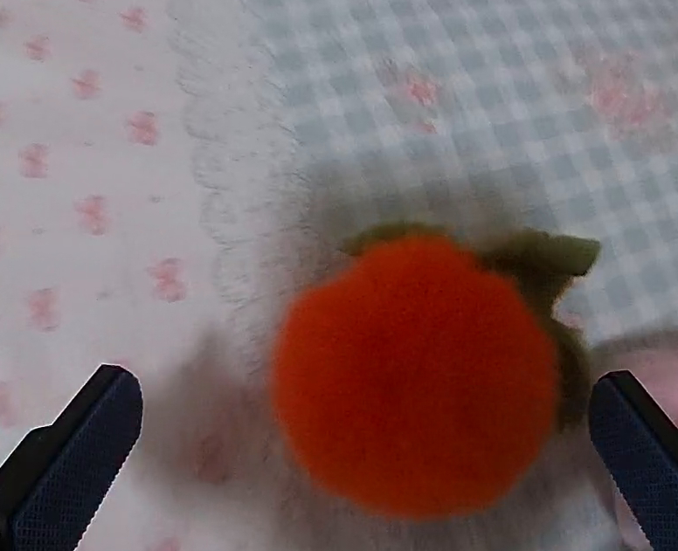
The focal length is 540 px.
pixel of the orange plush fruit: [418, 373]
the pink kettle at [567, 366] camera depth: Not found.
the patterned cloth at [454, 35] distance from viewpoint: 234 millimetres.
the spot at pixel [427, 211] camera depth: 204 millimetres.
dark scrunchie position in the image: Not found.
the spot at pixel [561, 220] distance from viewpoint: 207 millimetres.
